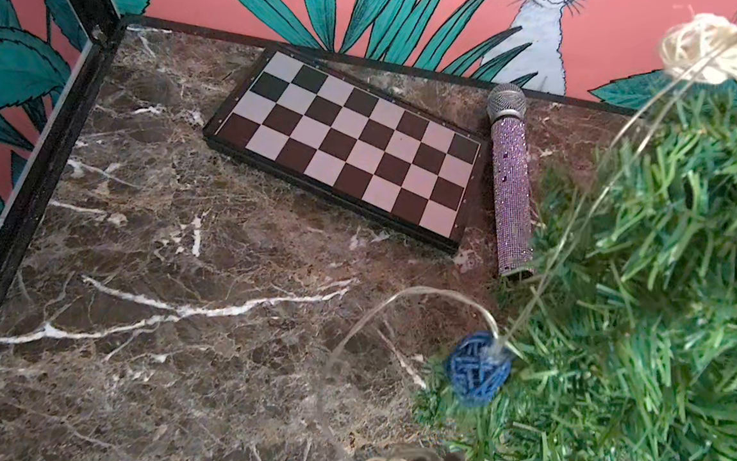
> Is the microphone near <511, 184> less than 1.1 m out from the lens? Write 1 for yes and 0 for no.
1
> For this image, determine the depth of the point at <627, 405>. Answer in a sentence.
It's about 0.165 m away.
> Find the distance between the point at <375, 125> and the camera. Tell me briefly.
0.489 m or so.
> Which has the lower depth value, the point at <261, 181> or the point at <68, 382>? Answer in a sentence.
That would be the point at <68, 382>.
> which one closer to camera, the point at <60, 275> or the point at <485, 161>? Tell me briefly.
The point at <60, 275>, I think.
